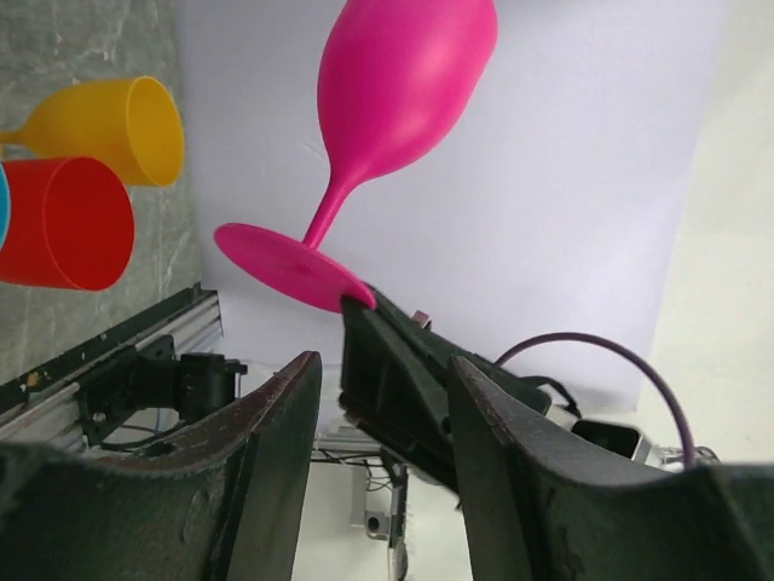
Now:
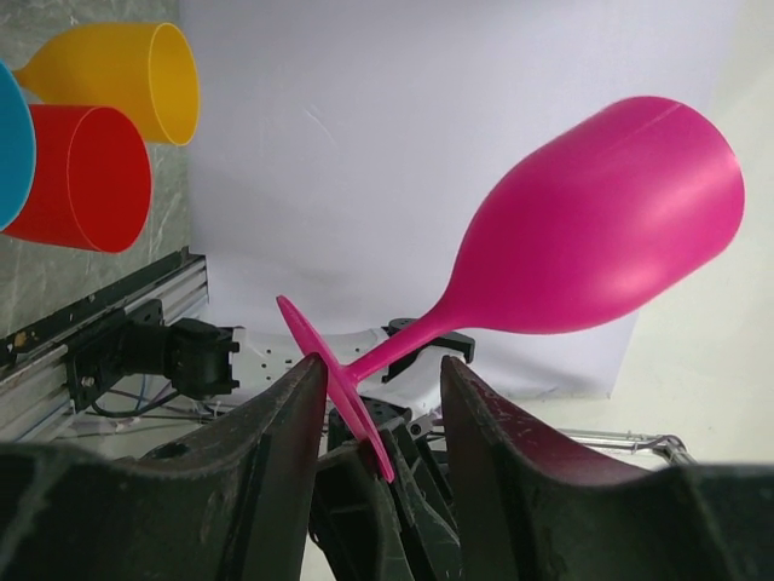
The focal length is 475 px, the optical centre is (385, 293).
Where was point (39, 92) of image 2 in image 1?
[35, 148]
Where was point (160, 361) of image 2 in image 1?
[169, 392]
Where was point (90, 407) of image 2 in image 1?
[102, 442]
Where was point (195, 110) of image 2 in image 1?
[179, 153]
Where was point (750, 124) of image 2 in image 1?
[752, 120]
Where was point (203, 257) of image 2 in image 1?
[215, 292]
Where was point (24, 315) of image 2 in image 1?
[35, 356]
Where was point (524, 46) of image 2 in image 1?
[510, 65]
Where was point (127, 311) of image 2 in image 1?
[139, 348]
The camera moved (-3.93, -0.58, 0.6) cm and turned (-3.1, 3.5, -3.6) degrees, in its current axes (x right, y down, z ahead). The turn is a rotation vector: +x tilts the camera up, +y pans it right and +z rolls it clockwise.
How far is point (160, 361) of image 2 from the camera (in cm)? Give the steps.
In image 1: (169, 392)
Lens distortion: small
Without the rotation = (169, 392) rotated by (3.1, -3.5, 3.6) degrees = (130, 353)
Parallax in x = 130 − 160 = -30 px
Pixels from centre = 130 − 385 = -255 px
Depth = (focal length × move right − pixels from centre × move ahead) ÷ parallax = (475 × (-3.93) − (-255) × 0.6) ÷ (-30) = (-1866.75 − (-153)) ÷ (-30) = -1713.75 ÷ (-30) = 57.1 cm
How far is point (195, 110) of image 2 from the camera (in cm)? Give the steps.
In image 1: (179, 153)
Lens distortion: small
Without the rotation = (179, 153) rotated by (3.1, -3.5, 3.6) degrees = (150, 106)
Parallax in x = 150 − 195 = -45 px
Pixels from centre = 150 − 385 = -235 px
Depth = (focal length × move right − pixels from centre × move ahead) ÷ parallax = (475 × (-3.93) − (-235) × 0.6) ÷ (-45) = (-1866.75 − (-141)) ÷ (-45) = -1725.75 ÷ (-45) = 38.4 cm
